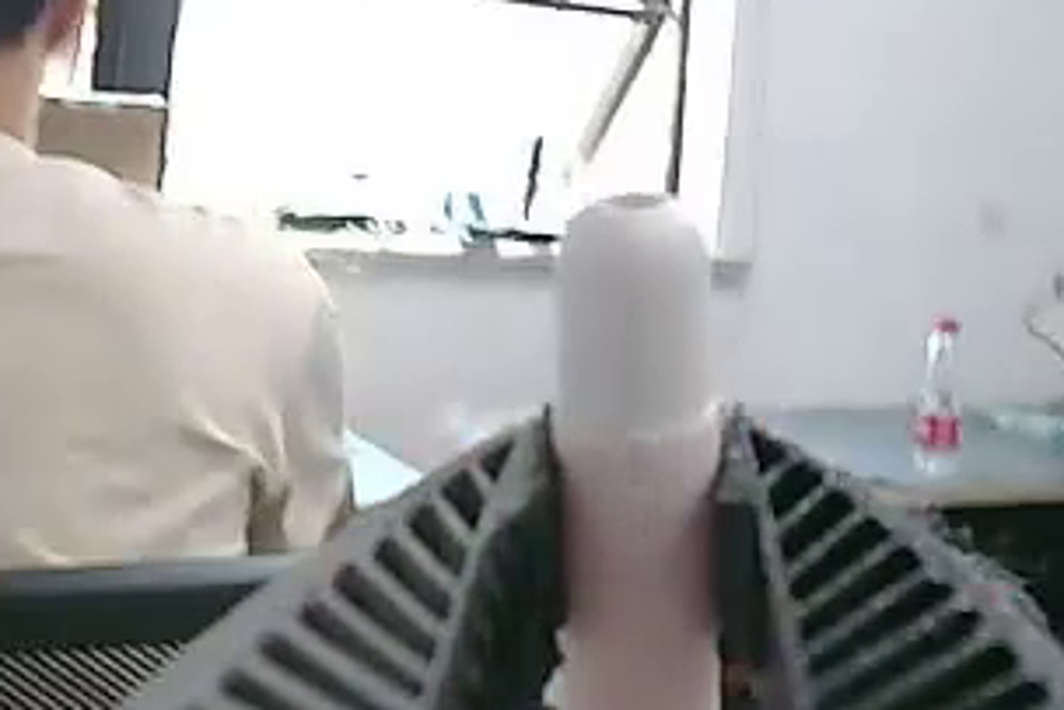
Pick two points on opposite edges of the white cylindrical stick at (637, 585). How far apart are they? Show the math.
Real span ≈ 1.1 cm
Edges: (568, 585), (708, 585)
Apparent span = 708 − 568 = 140 px
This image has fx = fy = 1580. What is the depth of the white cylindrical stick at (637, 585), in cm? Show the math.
Distance = focal length × real span / apparent span = 1580 × 1.1 / 140 = 12.4 cm
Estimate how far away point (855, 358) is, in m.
2.735
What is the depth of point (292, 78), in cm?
237.3
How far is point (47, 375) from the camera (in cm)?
78.8
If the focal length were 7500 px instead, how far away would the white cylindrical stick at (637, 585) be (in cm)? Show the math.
Distance = focal length × real span / apparent span = 7500 × 1.1 / 140 = 58.9 cm
